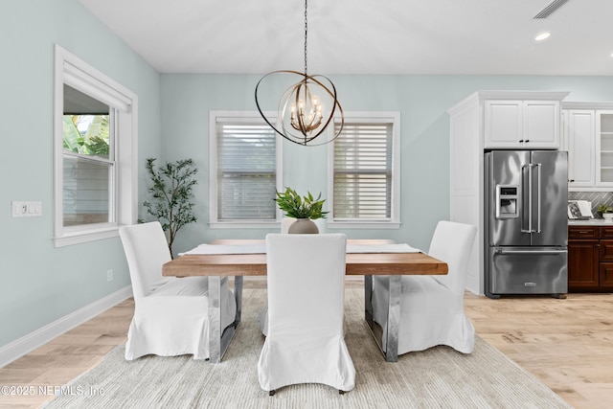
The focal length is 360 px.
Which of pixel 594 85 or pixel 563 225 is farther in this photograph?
pixel 594 85

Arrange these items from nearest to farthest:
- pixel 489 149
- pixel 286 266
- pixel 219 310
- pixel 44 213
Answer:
pixel 286 266, pixel 219 310, pixel 44 213, pixel 489 149

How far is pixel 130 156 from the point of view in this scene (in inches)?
163

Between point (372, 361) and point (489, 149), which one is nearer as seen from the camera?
point (372, 361)

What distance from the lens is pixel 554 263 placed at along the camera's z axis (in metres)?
4.10

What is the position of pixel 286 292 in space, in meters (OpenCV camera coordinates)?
(-0.11, 0.49, 2.02)

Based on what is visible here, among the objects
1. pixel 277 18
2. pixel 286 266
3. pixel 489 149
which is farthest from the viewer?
pixel 489 149

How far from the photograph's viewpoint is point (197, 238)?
4.99 meters

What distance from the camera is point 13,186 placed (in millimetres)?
2473

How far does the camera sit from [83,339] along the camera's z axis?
2844 mm

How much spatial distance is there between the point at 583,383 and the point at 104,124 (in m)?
4.63

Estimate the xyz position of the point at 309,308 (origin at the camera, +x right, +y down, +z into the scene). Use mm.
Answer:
(19, 583, 2029)

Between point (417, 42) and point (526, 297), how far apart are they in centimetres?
316

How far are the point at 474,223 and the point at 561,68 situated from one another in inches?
96.6

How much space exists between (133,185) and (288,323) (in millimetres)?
2991

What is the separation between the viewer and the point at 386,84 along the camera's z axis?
4.99 m

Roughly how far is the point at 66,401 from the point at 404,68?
4.77 m

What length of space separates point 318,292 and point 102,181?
302cm

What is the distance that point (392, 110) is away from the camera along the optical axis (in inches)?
197

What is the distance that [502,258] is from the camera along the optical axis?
4098 mm

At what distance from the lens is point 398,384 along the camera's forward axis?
215 centimetres

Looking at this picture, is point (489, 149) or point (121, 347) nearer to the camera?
point (121, 347)

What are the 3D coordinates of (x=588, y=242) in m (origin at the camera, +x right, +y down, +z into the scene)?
(3.31, 0.45, 4.26)
